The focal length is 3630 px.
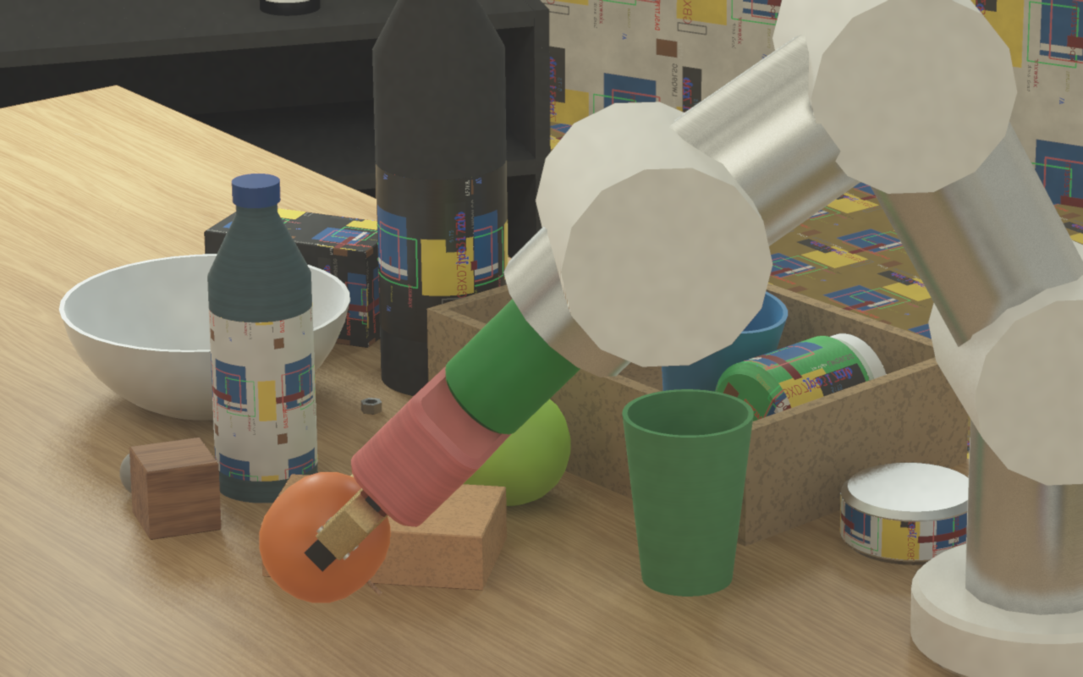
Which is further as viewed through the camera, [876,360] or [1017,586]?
[876,360]

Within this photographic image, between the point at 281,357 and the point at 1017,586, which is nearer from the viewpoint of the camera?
the point at 1017,586

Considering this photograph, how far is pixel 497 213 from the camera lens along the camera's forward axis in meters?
2.428

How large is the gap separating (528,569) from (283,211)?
51.1 cm

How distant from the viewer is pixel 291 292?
2244 millimetres

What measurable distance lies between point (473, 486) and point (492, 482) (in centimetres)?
2.8

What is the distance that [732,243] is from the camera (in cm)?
186.3

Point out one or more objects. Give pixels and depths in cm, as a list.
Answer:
- cup (687, 486): 211.2 cm
- nut (371, 405): 242.3 cm

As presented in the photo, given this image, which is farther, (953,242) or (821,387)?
(821,387)

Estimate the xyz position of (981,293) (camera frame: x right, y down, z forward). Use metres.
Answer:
(0.238, -0.024, 1.965)

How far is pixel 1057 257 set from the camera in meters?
1.971

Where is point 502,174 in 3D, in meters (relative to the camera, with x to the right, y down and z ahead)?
(-0.026, -0.109, 2.426)

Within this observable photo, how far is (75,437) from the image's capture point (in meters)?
2.393

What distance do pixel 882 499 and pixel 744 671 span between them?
19.1cm

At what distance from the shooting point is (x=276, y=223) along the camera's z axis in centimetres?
224.5

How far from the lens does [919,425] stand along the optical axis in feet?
7.533

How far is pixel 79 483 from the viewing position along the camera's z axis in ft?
7.603

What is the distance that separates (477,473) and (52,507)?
27.1cm
